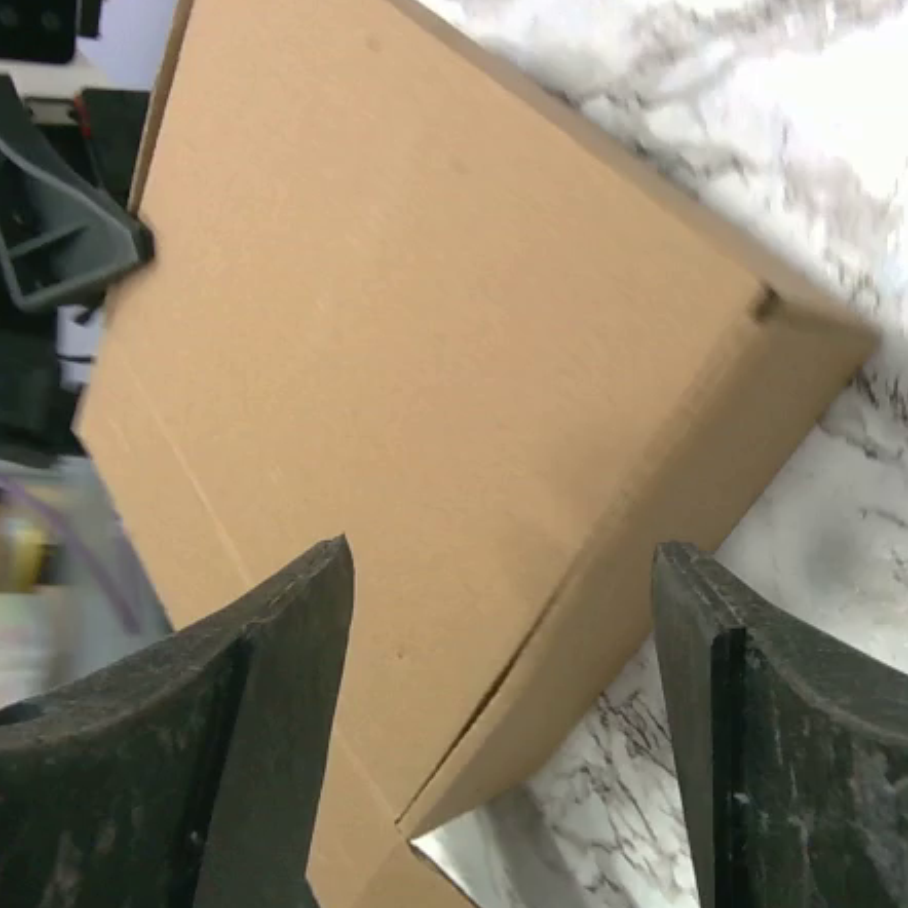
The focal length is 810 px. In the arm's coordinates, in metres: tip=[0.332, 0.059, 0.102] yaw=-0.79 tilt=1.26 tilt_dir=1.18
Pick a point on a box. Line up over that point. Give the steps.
Box: pixel (432, 327)
Where the gripper would land: (794, 567)
Offset right in the image: about -0.054 m
Offset up in the image: about 0.063 m
Image right, in the arm's axes = (cos(yaw), sin(yaw)) = (cos(-0.79), sin(-0.79)) = (0.704, -0.710)
Image up, in the arm's axes = (-sin(yaw), cos(yaw)) = (0.710, 0.704)
Move = offset right * image right + offset up * image up = -0.054 * (0.704, -0.710) + 0.063 * (0.710, 0.704) = (0.007, 0.083) m
Goal = tip + move = (0.332, 0.059) + (0.007, 0.083) = (0.339, 0.142) m
Length of the move = sqrt(0.007^2 + 0.083^2) = 0.083 m
Lined up to begin with (within 0.02 m)? 0.083 >= 0.02, so no
